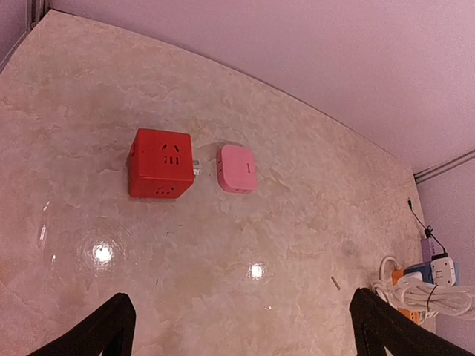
If the pink block seen at (234, 159) started tipping sideways toward the red cube seen at (160, 157), which side of the pink block seen at (234, 159), right or left as the camera sees it, would need a brace?
=> left
If a vertical line swept across the image from right to left, which would it hit last: the red cube seen at (160, 157) or the pink block seen at (234, 159)?
=> the red cube
